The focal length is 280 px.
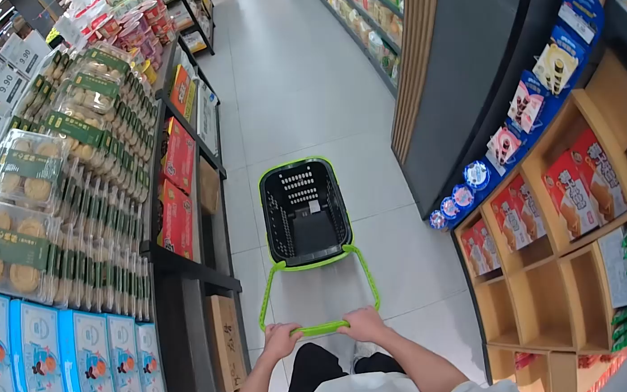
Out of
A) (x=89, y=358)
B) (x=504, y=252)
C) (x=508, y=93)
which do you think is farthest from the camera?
(x=504, y=252)

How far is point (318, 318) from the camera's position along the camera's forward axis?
1.520 metres

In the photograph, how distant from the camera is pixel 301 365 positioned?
0.816m

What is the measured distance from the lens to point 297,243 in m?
1.632

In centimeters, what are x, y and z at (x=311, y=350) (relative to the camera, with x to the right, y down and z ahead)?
(0.4, 56.1, 89.0)

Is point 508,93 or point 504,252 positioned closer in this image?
point 508,93

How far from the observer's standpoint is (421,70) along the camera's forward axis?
104.7 cm

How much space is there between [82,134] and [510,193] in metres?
1.536

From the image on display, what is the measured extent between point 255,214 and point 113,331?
4.593 ft

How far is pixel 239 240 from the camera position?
5.984 ft

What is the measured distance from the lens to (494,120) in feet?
2.283

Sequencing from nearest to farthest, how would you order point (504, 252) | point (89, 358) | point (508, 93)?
point (89, 358)
point (508, 93)
point (504, 252)

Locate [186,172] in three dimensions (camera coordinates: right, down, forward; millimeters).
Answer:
(-685, -137, 1374)

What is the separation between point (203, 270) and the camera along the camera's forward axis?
47.79 inches

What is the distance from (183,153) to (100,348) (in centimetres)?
114.0

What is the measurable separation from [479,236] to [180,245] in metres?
1.483

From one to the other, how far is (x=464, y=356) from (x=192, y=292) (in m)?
1.614

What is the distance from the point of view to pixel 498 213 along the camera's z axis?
41.68 inches

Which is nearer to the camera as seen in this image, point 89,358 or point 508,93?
point 89,358

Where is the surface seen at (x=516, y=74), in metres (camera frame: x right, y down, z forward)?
(0.559, -0.334, 0.537)

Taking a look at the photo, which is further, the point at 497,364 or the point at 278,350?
the point at 497,364

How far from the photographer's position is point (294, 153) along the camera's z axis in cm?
200.8

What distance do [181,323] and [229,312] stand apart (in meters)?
0.335
